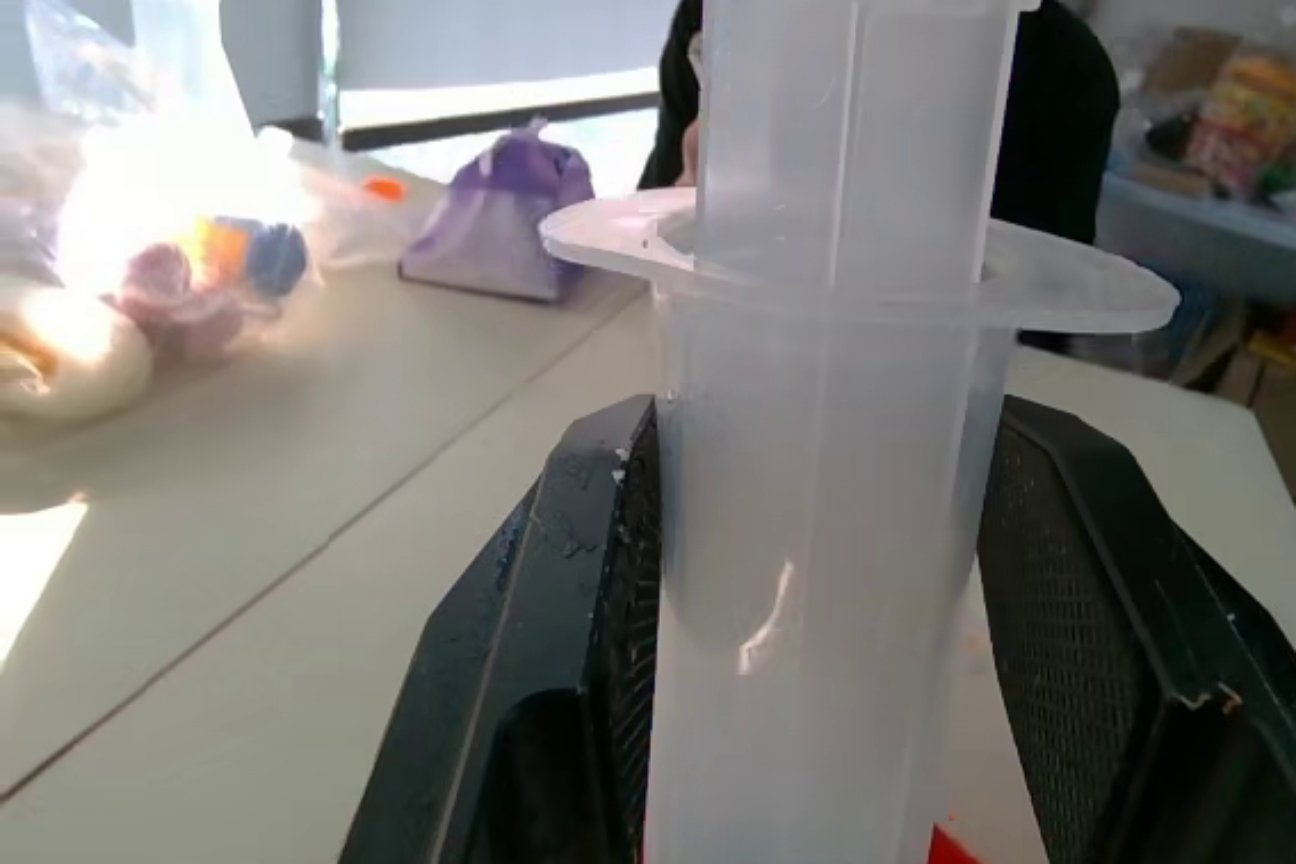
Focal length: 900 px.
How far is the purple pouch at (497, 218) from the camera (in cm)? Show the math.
True size ≈ 10.1 cm
Endpoints: (486, 293), (511, 133)
Apparent size = sqrt((511 - 486)^2 + (293 - 133)^2) = 162 px
Depth = focal length * true size / apparent size = 900 * 10.1 / 162 = 56.1 cm
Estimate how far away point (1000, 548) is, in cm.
8.8
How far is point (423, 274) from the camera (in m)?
0.53
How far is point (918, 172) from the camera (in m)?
0.08
